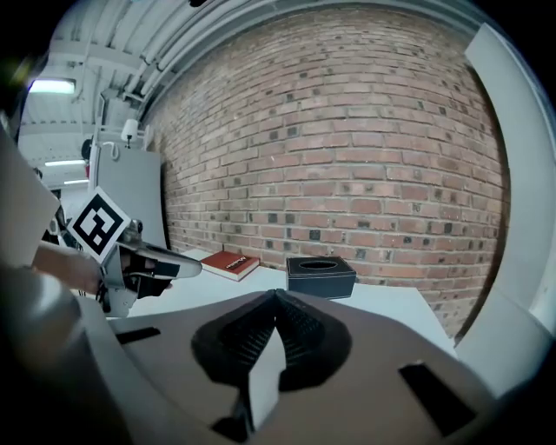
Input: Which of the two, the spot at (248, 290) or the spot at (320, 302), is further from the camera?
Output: The spot at (248, 290).
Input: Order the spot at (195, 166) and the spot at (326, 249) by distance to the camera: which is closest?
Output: The spot at (326, 249).
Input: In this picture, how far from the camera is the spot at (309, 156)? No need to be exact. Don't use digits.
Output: Forty-four centimetres.
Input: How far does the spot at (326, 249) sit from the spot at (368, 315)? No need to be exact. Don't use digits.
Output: Forty-four centimetres.
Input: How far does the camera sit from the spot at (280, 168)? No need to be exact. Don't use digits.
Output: Fifty centimetres.
